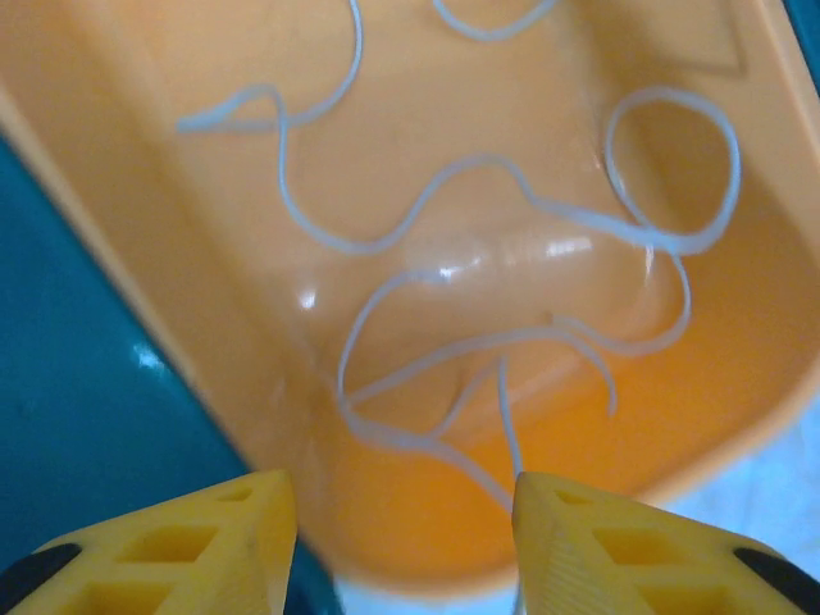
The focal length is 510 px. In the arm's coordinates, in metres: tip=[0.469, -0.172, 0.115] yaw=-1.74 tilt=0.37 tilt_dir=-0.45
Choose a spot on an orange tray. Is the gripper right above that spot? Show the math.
Orange tray: at (718, 423)
Spot straight below the gripper: (378, 380)
Offset right in the picture ≈ 0.091 m
Offset up in the picture ≈ -0.001 m
Picture right, in the arm's axes = (cos(yaw), sin(yaw)) = (cos(-1.74), sin(-1.74)) = (-0.168, -0.986)
Picture up, in the arm's axes = (-sin(yaw), cos(yaw)) = (0.986, -0.168)
Move = offset right × picture right + offset up × picture up = 0.091 × (-0.168, -0.986) + (-0.001) × (0.986, -0.168) = (-0.016, -0.090) m
Goal = tip + move = (0.469, -0.172) + (-0.016, -0.090) = (0.453, -0.262) m
Distance to move = √((-0.016)² + (-0.090)²) = 0.091 m
Lined up (within 0.02 m)? 0.091 ≥ 0.02, so no
